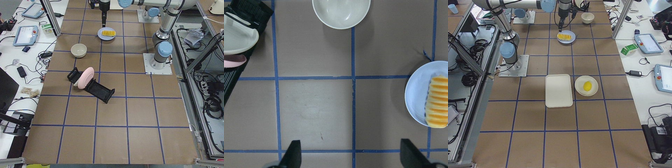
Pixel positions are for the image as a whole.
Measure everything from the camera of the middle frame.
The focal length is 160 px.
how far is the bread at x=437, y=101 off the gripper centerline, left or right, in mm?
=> Right 274 mm.
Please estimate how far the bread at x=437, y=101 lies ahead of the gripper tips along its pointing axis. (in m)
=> 0.305 m.
